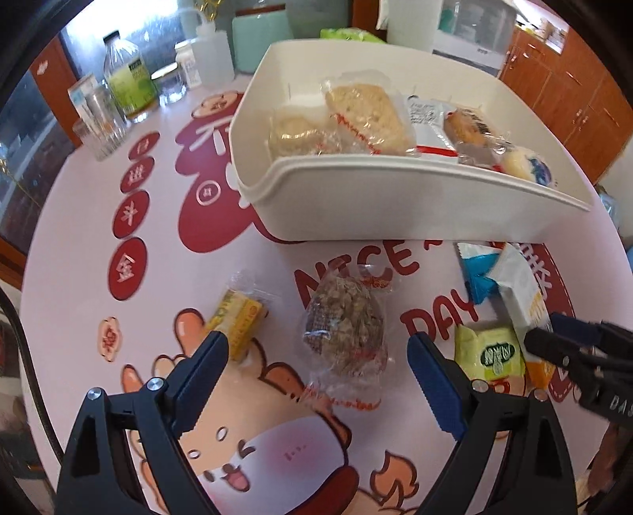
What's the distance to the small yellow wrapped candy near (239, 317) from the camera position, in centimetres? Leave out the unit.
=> 14.3
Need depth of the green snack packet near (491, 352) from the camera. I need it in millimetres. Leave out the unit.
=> 130
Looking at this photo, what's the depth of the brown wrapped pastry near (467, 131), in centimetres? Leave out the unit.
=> 19.0
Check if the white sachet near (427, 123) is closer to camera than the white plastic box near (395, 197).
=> No.
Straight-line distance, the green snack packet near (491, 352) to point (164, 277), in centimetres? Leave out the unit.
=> 25.7
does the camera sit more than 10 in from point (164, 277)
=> No.
